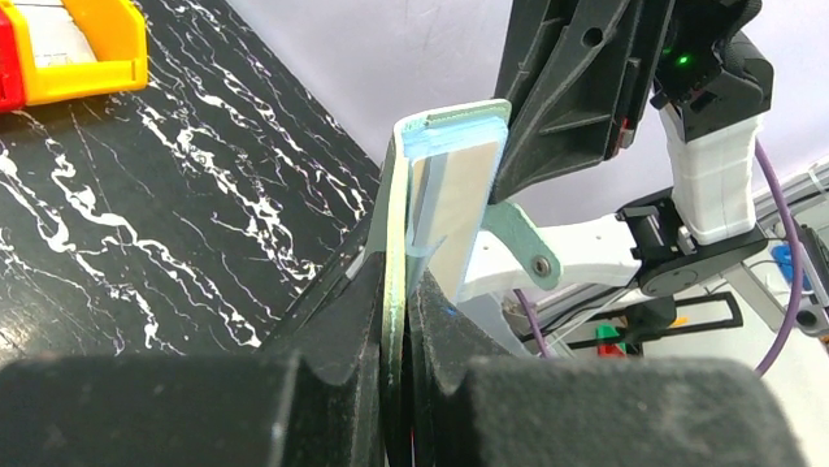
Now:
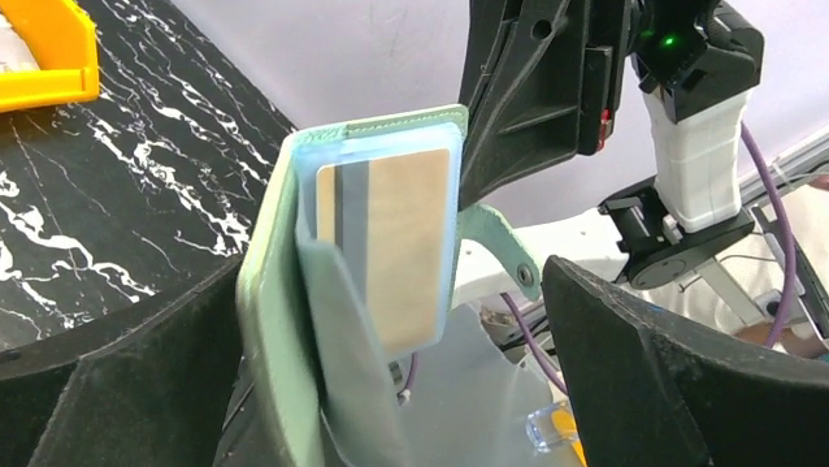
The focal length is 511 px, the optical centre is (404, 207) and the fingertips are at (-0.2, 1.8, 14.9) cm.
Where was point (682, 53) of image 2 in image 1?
[696, 75]
